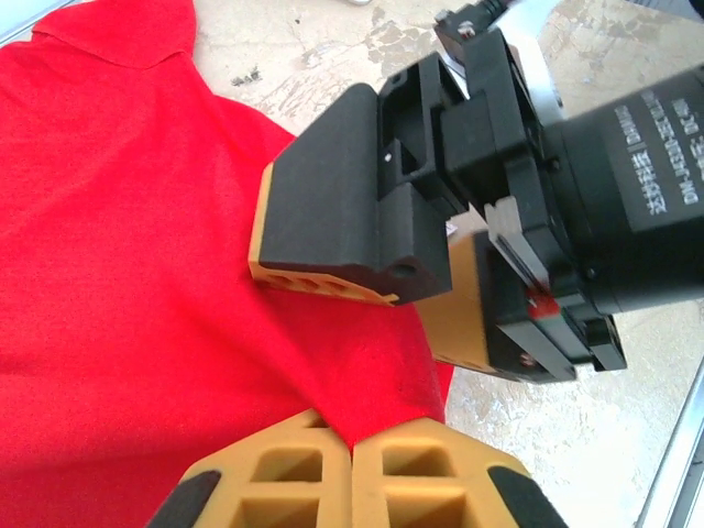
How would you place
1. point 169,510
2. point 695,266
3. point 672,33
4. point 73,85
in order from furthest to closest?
1. point 672,33
2. point 73,85
3. point 695,266
4. point 169,510

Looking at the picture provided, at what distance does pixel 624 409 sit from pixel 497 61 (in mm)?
247

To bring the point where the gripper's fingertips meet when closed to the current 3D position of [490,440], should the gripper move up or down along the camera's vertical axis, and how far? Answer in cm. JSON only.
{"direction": "down", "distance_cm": 7.3}

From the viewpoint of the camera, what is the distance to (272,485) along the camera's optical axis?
0.060 m

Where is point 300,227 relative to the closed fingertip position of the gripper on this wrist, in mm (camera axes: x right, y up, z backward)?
(-12, 43, -11)

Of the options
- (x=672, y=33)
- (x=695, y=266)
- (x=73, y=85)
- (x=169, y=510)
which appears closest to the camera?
(x=169, y=510)

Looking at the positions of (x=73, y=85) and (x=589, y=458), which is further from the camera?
(x=73, y=85)

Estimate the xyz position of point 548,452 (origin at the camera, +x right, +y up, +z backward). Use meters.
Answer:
(0.118, -0.112, -0.249)

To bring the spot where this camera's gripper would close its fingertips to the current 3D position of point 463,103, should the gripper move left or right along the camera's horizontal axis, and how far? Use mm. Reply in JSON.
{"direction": "right", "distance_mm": 27}

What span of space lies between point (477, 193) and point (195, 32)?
444 millimetres

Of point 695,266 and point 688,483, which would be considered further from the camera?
point 688,483

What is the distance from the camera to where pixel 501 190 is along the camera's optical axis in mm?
97

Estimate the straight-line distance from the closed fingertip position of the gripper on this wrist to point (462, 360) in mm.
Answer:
85

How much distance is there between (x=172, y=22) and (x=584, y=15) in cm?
42.0

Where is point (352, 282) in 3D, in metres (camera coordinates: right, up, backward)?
(0.001, -0.005, -0.094)

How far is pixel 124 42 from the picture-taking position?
0.401 metres

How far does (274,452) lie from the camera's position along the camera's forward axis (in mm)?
71

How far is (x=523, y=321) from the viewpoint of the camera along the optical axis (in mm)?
106

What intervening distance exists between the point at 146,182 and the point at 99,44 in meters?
0.194

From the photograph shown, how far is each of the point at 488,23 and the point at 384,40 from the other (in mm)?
315

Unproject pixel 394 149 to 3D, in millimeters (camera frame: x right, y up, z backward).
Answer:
(11, 27, -104)

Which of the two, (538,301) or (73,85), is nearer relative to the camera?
(538,301)

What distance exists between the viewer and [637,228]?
0.096 meters

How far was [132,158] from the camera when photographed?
1.049 feet

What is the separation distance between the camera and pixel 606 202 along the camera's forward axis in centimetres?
10.0

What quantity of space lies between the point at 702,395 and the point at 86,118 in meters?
0.490

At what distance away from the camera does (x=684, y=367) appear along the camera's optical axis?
26.7 centimetres
